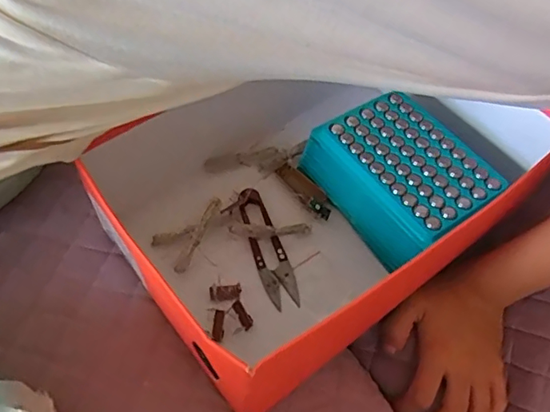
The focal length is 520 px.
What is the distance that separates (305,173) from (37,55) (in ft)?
0.885

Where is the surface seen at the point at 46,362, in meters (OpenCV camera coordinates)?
(-0.147, 0.101, 0.336)

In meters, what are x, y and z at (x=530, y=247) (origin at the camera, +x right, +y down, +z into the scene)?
(0.178, 0.029, 0.366)

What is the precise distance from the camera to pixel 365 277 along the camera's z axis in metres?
0.396

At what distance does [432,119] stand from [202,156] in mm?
189

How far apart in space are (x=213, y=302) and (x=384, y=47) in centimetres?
21.2

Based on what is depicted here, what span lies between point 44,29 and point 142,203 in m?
0.236

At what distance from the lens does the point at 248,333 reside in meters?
0.359

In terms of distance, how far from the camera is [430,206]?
36.8 centimetres

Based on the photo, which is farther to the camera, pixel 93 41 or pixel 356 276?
pixel 356 276

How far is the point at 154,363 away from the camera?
34.5 centimetres

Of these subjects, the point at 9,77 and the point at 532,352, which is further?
the point at 532,352

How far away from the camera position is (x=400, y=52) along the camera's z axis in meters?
0.246

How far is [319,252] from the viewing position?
40.7 cm

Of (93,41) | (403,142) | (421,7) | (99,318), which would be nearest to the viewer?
(93,41)

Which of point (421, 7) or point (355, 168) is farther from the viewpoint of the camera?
point (355, 168)

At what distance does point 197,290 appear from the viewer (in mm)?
374

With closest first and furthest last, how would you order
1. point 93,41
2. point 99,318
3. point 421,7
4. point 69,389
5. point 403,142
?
point 93,41 < point 421,7 < point 69,389 < point 99,318 < point 403,142

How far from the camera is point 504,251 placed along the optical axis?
0.388 metres

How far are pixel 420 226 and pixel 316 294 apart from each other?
0.091 meters

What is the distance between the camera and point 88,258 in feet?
1.293

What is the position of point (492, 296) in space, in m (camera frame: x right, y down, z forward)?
(0.165, 0.069, 0.400)

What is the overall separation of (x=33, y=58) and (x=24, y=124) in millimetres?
40
